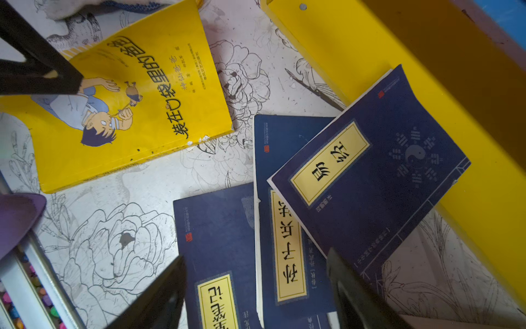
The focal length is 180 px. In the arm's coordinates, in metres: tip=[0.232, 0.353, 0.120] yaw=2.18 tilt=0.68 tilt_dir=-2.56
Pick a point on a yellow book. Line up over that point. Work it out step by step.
Yellow book: at (146, 106)
Where the gripper would land: (257, 240)
Error right in the image ≈ -0.125 m
Error up in the image ≈ 0.129 m
Image right, in the arm's axes = (cos(yaw), sin(yaw)) = (cos(2.18), sin(2.18)) = (-0.572, 0.820)
Image up, in the arm's axes = (-sin(yaw), cos(yaw)) = (-0.820, -0.572)
Move = error right * image right + error up * image up = -0.125 * (-0.572, 0.820) + 0.129 * (-0.820, -0.572) = (-0.034, -0.176) m
New position = tip + move = (0.232, 0.353) + (-0.034, -0.176) = (0.198, 0.177) m
Length of the move = sqrt((-0.034)^2 + (-0.176)^2) = 0.179 m
Already lined up (within 0.02 m)? 0.179 >= 0.02, so no
